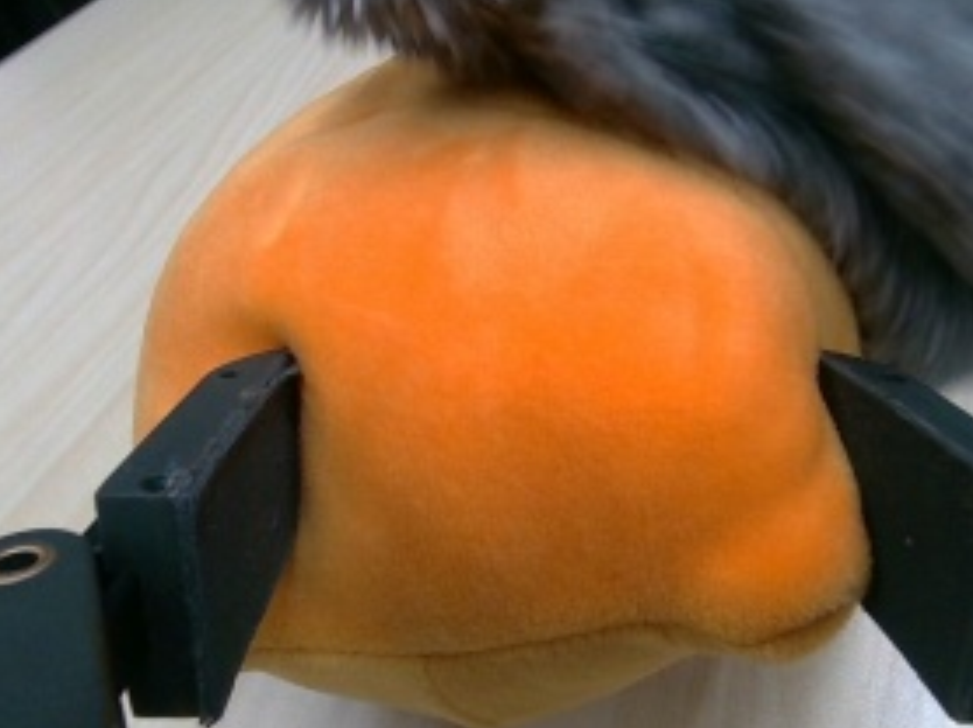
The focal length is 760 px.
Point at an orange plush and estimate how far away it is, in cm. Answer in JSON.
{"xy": [551, 306], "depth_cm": 7.5}
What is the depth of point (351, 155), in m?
0.09
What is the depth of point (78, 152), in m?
0.38
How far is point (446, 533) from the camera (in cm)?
8.4
